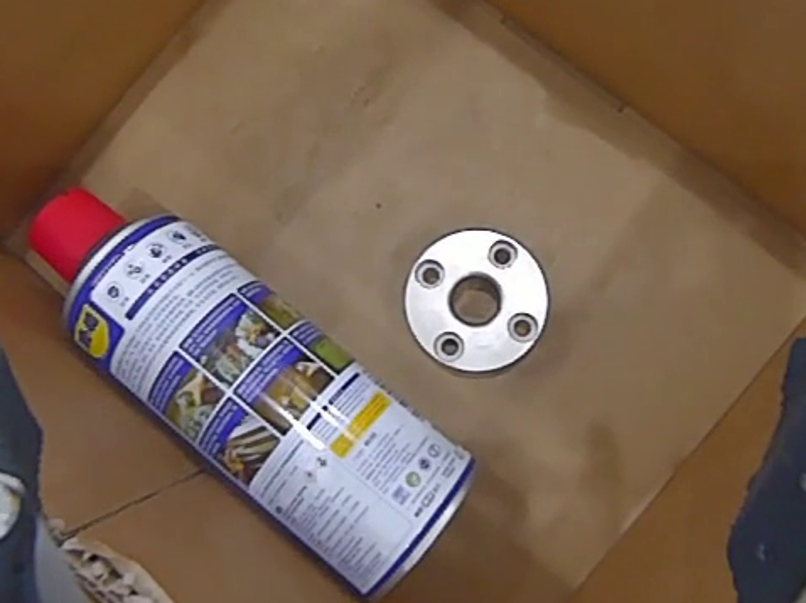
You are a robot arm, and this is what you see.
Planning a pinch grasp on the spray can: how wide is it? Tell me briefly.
It measures about 5.9 cm.
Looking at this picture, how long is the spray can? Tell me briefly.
around 19.2 cm
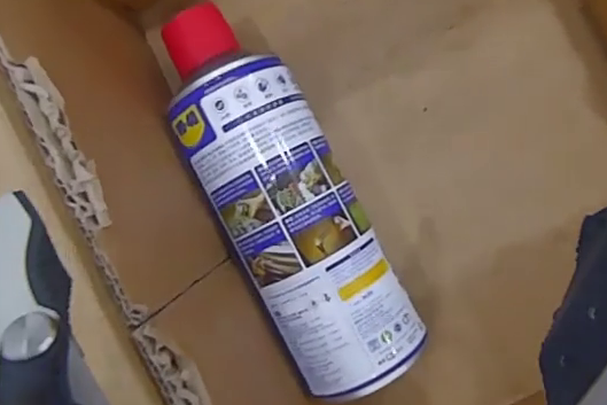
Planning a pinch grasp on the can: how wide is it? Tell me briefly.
It measures about 5.9 cm.
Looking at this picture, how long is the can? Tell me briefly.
around 19.3 cm
